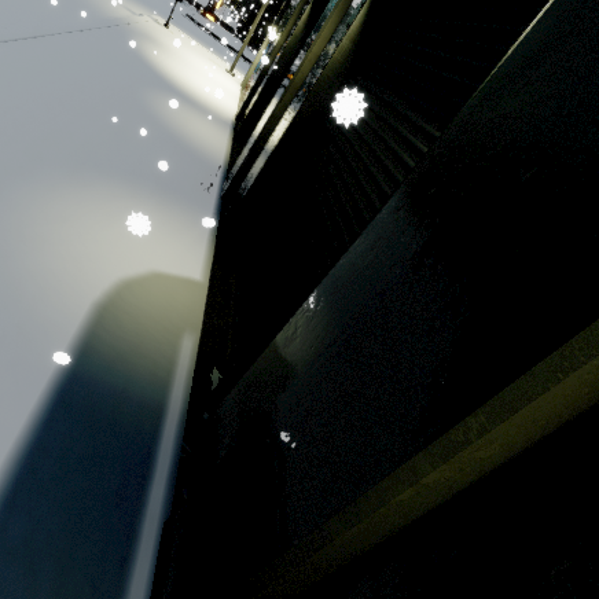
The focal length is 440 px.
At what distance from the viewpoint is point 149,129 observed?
31.7ft

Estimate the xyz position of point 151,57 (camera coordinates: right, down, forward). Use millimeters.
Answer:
(-5210, -8315, 15405)

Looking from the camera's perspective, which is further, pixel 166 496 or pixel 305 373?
pixel 166 496

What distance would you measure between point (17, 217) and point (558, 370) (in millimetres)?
5350

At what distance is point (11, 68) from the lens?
773 centimetres

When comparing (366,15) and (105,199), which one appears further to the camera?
(366,15)

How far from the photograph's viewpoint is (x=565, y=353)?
50.0 inches

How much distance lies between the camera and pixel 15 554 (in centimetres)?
240

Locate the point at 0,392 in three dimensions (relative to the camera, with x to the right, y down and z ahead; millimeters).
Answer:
(-2316, 716, 3106)

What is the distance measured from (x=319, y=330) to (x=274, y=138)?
606 centimetres

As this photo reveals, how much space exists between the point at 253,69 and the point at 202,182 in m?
15.7

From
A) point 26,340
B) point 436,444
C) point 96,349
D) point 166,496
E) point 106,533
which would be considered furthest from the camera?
point 96,349

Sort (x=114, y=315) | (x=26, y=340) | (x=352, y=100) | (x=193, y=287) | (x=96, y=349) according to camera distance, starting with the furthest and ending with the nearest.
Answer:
(x=193, y=287) → (x=114, y=315) → (x=96, y=349) → (x=26, y=340) → (x=352, y=100)

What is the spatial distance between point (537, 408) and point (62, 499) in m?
2.97

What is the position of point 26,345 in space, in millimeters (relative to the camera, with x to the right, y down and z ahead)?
(-2386, 402, 3560)

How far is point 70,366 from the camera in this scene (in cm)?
369

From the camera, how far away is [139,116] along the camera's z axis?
998 centimetres

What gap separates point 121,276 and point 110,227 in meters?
1.05

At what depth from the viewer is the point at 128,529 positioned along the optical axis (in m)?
2.94

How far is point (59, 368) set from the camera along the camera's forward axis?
3.59 metres

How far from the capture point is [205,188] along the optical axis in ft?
29.6

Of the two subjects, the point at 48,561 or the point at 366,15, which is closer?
the point at 48,561

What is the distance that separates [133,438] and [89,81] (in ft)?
30.2
